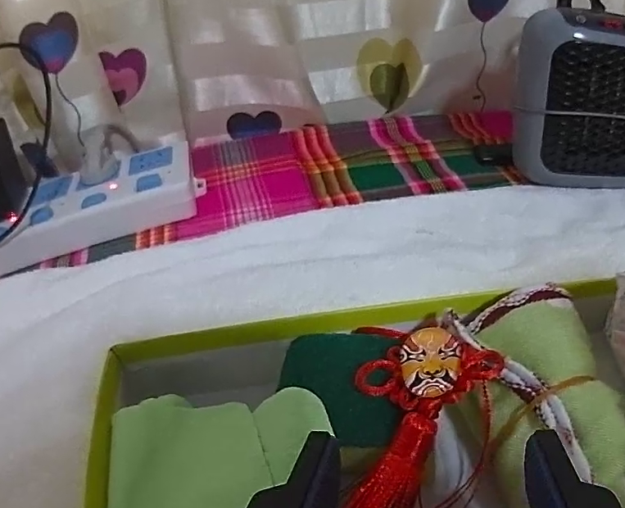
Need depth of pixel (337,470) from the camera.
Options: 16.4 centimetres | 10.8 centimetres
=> 10.8 centimetres
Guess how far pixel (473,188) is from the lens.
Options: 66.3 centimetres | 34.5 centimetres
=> 34.5 centimetres
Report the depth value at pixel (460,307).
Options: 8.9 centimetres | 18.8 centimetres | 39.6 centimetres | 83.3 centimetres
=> 18.8 centimetres
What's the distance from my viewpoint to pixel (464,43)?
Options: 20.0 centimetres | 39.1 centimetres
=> 39.1 centimetres
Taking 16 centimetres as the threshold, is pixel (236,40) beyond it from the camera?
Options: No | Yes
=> Yes
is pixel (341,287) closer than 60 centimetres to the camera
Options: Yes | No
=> Yes
